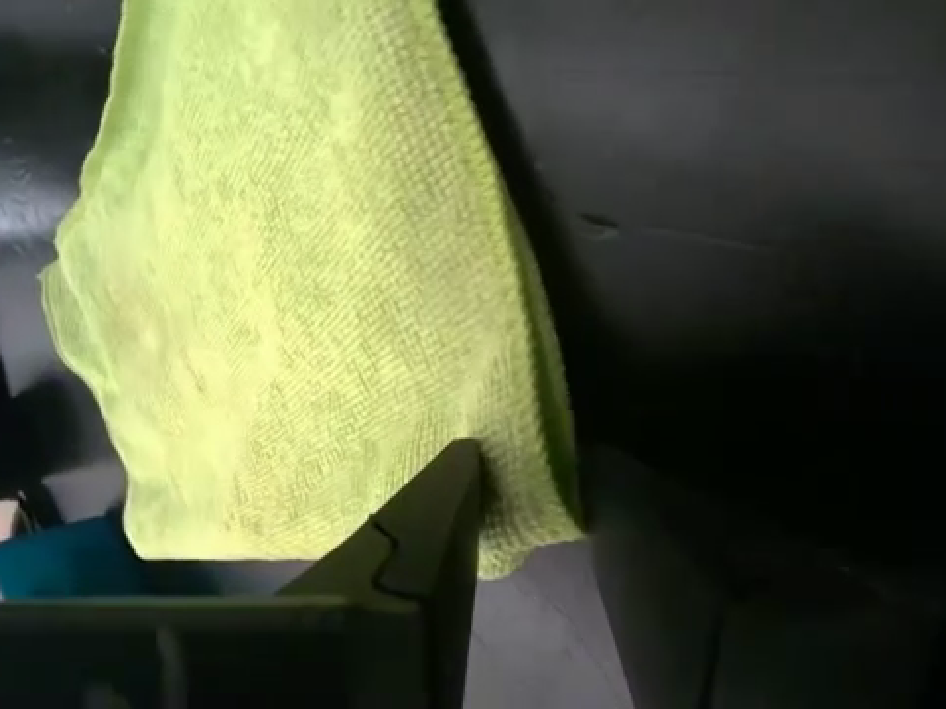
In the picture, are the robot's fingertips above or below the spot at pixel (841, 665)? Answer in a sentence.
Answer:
In the picture, the robot's fingertips are above the spot at pixel (841, 665).
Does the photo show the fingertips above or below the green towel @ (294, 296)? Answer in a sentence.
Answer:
In the photo, the fingertips are below the green towel @ (294, 296).
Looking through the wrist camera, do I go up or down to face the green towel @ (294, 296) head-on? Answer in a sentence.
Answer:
Per the wrist feed, pointing the jaws at the green towel needs a move up.
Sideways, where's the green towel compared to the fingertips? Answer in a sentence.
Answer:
The off-center distance of the green towel from the gripper centerline is 5.0 cm left.
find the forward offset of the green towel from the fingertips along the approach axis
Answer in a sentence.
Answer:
Along where the gripper points, the separation between its tips and the green towel is 4.0 cm.
